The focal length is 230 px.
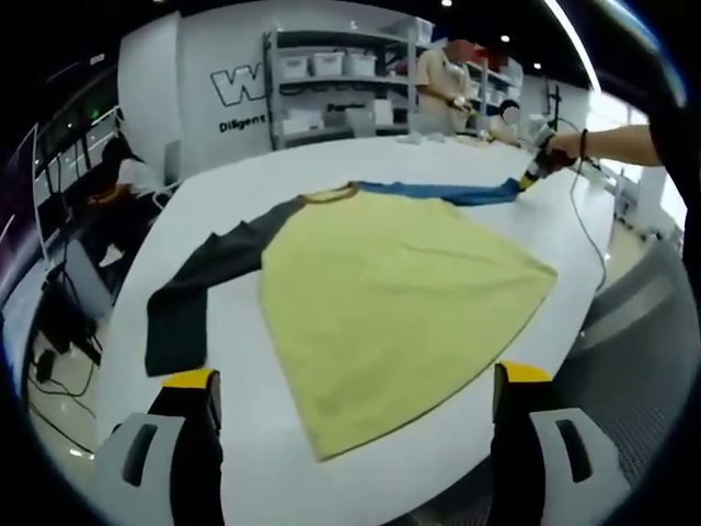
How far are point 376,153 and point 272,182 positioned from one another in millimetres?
409

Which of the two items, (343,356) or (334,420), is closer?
(334,420)

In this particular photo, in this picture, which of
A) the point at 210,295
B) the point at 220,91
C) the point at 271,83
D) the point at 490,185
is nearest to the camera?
the point at 210,295

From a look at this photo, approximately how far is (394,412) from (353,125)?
6.877ft

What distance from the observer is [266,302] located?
0.24 meters

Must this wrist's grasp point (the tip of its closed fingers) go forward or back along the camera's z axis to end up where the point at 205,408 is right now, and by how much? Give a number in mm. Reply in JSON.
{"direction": "back", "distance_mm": 63}

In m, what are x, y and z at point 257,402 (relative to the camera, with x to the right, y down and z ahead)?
(-0.080, 0.116, 0.155)

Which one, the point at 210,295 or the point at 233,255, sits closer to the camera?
the point at 210,295

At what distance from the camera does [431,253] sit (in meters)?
0.30

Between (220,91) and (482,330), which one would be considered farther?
(220,91)

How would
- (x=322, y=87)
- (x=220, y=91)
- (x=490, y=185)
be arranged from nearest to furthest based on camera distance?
(x=490, y=185), (x=220, y=91), (x=322, y=87)

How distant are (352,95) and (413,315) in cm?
308.3

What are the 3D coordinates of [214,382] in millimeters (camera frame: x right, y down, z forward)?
(-65, 55, 82)

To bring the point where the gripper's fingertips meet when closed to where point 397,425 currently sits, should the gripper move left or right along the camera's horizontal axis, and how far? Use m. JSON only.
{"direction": "right", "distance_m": 0.034}

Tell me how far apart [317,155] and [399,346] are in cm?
80.7

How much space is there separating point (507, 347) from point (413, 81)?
2810 millimetres

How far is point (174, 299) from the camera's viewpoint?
0.24 metres

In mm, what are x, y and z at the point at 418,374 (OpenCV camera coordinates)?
(53, 93, 173)

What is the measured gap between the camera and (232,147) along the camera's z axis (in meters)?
2.09

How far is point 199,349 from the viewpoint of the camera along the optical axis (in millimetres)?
190

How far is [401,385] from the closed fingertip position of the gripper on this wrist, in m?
0.08

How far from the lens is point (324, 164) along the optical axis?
2.232ft

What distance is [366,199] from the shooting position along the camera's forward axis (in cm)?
43.8

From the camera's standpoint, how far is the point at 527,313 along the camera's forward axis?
0.689ft

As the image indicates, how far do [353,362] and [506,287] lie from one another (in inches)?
8.12

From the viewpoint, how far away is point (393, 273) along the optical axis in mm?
275

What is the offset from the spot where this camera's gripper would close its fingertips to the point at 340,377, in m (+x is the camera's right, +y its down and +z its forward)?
(-0.010, 0.044, 0.051)
